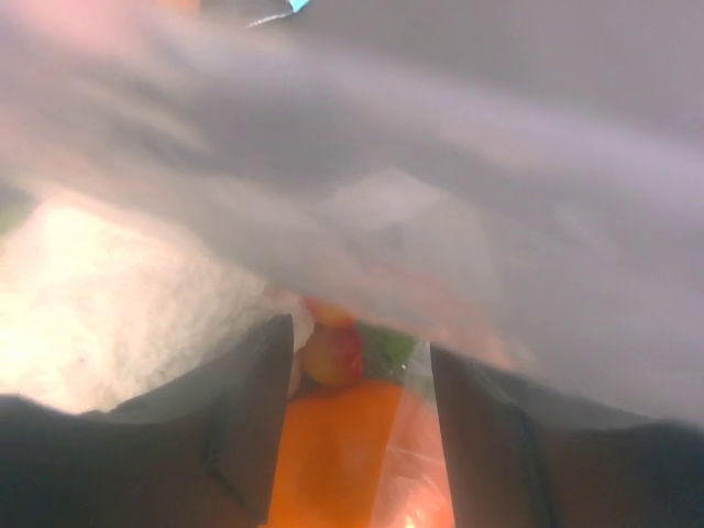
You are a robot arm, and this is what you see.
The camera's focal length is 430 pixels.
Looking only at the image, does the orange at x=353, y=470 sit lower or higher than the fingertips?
lower
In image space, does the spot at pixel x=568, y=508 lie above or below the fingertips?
below
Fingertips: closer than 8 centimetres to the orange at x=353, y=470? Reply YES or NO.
YES
